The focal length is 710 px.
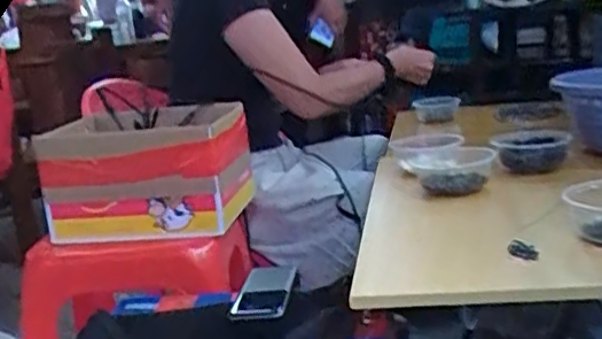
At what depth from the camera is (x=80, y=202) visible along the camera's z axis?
3.599 feet

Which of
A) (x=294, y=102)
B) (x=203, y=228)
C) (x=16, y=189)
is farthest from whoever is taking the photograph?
(x=16, y=189)

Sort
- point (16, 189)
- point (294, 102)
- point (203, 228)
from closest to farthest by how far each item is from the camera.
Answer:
point (203, 228), point (294, 102), point (16, 189)

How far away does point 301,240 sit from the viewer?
1345 mm

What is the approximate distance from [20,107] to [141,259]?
1095mm

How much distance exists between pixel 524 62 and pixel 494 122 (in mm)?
401

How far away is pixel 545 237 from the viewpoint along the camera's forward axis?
0.745m

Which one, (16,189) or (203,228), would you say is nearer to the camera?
(203,228)

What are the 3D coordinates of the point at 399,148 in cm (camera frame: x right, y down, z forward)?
(14.4, -3.0, 103.5)

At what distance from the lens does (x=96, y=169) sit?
110.9 cm

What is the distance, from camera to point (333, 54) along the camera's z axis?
6.283 ft

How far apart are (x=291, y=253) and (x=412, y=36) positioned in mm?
1314

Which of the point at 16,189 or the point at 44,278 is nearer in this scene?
the point at 44,278

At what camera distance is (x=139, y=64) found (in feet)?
8.385

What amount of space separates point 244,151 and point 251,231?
0.197 m

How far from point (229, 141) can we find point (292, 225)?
224 mm

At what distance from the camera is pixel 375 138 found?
1.513 m

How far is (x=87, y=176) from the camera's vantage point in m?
1.107

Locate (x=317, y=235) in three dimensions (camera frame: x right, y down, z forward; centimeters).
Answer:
(3.0, 12.2, 132.4)

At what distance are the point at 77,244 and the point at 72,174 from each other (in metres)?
0.109

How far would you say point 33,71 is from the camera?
7.016ft

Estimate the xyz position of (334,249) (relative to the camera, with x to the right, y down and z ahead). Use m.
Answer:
(0.062, 0.151, 1.329)

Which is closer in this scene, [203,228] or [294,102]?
[203,228]
